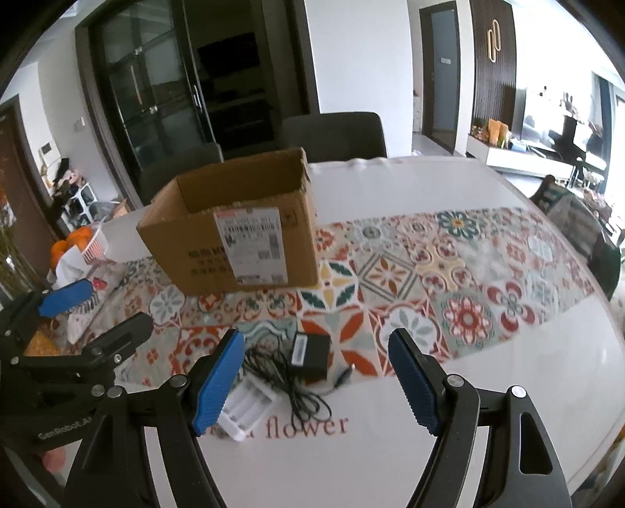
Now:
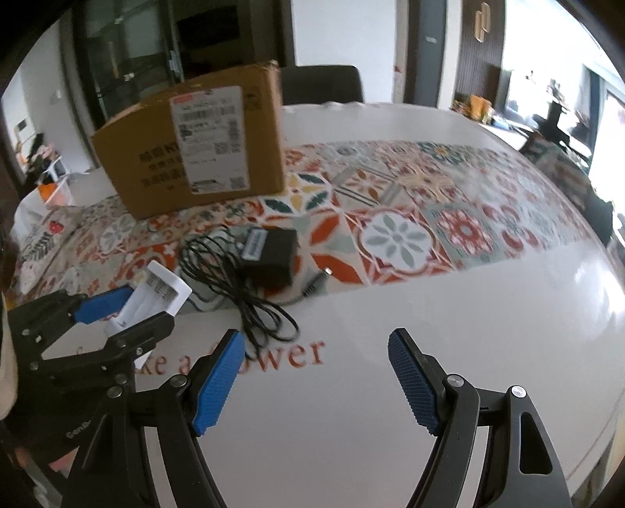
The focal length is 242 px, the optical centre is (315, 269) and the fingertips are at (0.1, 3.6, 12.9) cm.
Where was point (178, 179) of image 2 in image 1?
[225, 272]
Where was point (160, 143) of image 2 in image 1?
[208, 246]
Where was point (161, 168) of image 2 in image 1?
[209, 264]
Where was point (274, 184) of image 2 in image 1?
[309, 280]
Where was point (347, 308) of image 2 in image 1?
[365, 395]
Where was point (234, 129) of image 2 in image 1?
[274, 241]
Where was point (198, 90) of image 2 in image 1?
[240, 208]
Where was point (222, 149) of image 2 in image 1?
[264, 255]
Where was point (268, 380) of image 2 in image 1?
[308, 444]
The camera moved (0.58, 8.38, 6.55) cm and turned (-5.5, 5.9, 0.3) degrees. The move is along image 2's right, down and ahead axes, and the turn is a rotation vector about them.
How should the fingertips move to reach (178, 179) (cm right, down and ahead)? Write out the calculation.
Same point in image 1: (225, 272)
Lens distortion: too large to triangulate
Depth by eye ≈ 24.1 cm
Right of the camera ≈ -16.4 cm
Down from the camera ≈ -10.7 cm
From the fingertips = (right, down, depth) − fingertips = (-16.4, -10.7, 24.1) − (0.1, 3.6, 12.9) = (-16.5, -14.3, 11.2) cm
Between the fingers? no
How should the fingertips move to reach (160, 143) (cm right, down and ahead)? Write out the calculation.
Same point in image 1: (208, 246)
Lens distortion: too large to triangulate
Depth by eye ≈ 19.8 cm
Right of the camera ≈ -17.1 cm
Down from the camera ≈ -13.8 cm
From the fingertips = (right, down, depth) − fingertips = (-17.1, -13.8, 19.8) − (0.1, 3.6, 12.9) = (-17.2, -17.4, 6.9) cm
Between the fingers? no
